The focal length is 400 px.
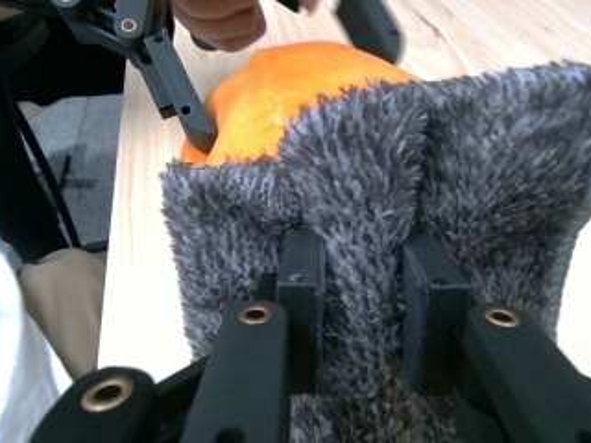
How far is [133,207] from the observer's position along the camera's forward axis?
0.808 feet

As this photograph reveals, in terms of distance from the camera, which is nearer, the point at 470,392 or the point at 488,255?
the point at 470,392

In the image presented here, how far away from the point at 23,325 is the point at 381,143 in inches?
11.18

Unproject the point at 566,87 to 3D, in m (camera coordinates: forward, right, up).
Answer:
(0.076, 0.053, 0.027)

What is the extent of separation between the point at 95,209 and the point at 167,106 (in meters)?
1.215

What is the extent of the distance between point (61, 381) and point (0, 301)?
7.0cm

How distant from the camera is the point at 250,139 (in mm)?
112

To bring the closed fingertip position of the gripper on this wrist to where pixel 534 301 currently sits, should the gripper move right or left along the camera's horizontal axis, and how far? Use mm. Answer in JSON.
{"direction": "right", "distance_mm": 45}

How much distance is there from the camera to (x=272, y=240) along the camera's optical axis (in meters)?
0.091

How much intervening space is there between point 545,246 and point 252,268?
0.069 m

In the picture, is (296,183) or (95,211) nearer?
(296,183)

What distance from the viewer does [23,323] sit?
0.268 metres

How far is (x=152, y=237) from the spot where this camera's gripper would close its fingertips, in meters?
0.151

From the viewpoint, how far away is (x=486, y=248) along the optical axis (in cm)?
9.0

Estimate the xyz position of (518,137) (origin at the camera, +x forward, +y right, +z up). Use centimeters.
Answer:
(7.8, 4.5, 1.7)

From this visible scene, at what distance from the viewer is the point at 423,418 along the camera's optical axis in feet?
0.294

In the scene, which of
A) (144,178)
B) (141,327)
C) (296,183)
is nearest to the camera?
(296,183)

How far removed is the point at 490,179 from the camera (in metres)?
0.081

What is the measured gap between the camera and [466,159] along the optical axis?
8.2 cm

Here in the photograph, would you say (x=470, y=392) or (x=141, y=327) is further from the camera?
(x=141, y=327)

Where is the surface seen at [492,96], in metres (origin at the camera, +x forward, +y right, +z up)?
(0.079, 0.040, 0.025)

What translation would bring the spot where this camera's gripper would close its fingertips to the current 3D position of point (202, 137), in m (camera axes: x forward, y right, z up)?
(0.029, -0.047, 0.038)

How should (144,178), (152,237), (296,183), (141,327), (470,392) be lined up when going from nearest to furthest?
1. (470,392)
2. (296,183)
3. (141,327)
4. (152,237)
5. (144,178)

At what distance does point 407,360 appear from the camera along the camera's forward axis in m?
0.081

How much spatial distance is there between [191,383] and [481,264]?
0.068m

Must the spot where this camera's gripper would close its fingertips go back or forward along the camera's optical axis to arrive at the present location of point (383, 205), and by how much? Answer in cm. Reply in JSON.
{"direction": "back", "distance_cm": 3.1}

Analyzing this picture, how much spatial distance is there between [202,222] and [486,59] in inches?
11.53
